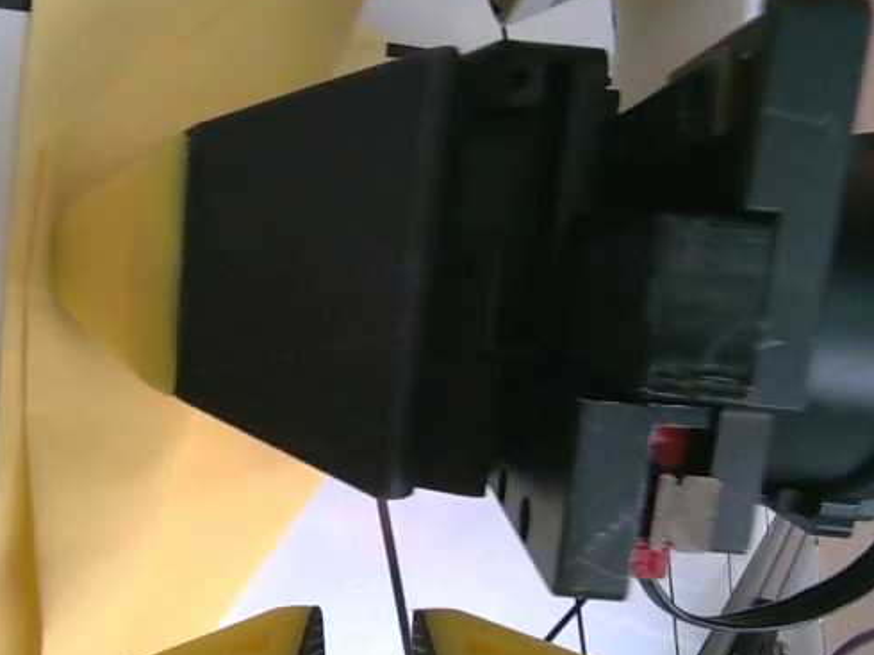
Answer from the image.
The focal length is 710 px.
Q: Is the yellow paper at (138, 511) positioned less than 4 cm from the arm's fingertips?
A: No.
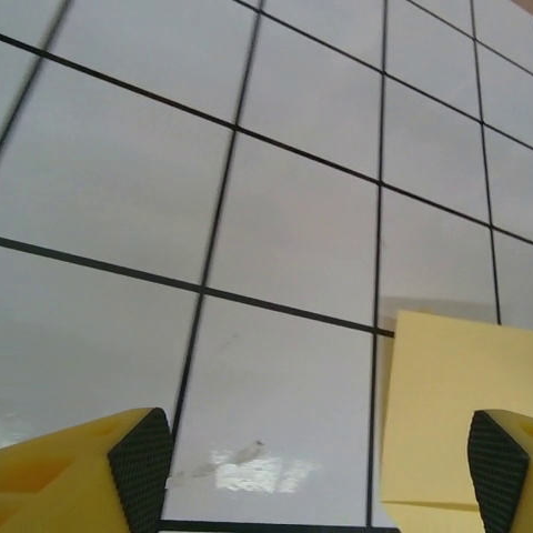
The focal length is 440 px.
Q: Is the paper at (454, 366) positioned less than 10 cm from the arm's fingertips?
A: No.
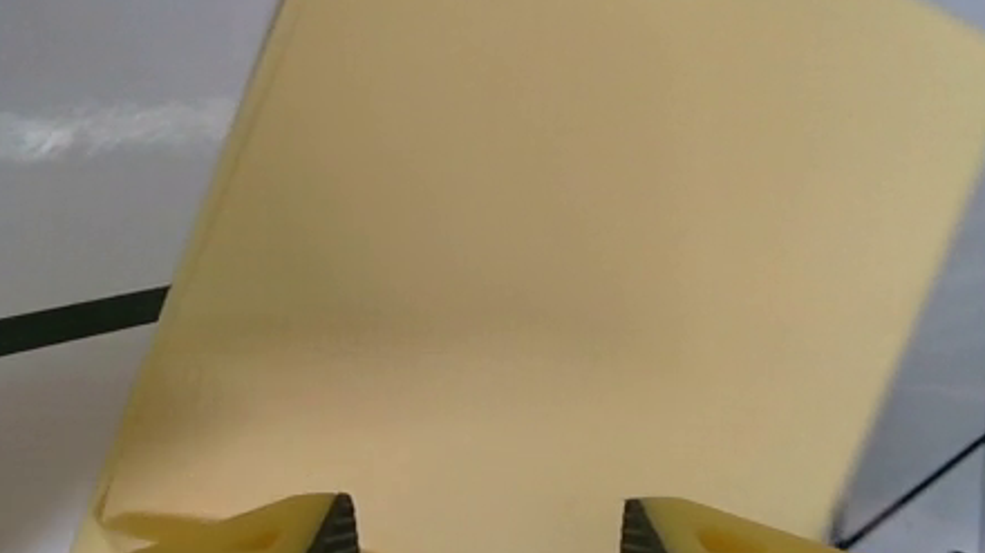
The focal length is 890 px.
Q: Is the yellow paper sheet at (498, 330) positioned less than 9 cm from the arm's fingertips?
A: Yes.
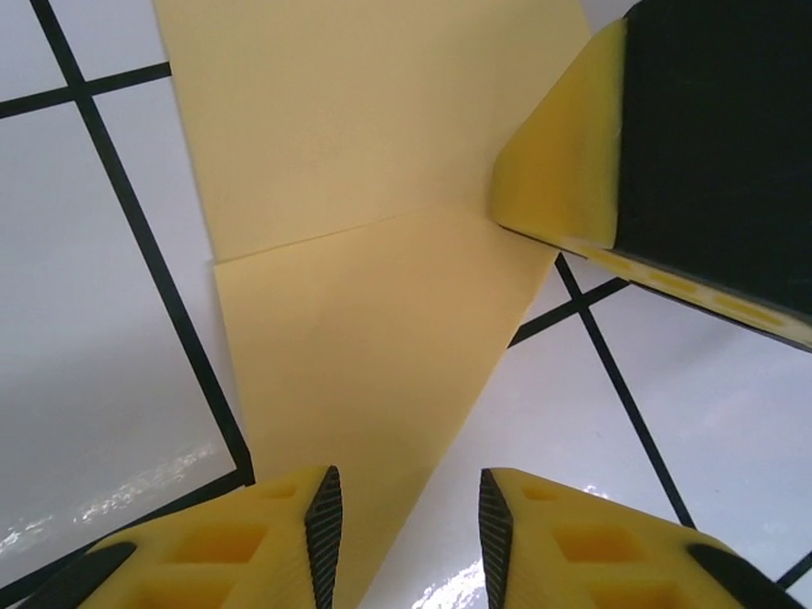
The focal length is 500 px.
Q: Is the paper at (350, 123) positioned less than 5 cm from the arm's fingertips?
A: No.
